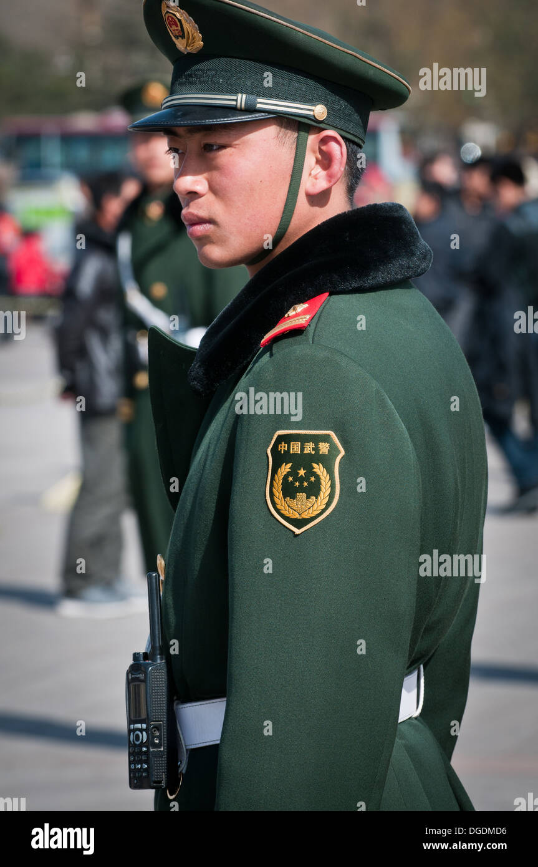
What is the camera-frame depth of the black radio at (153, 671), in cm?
331.8
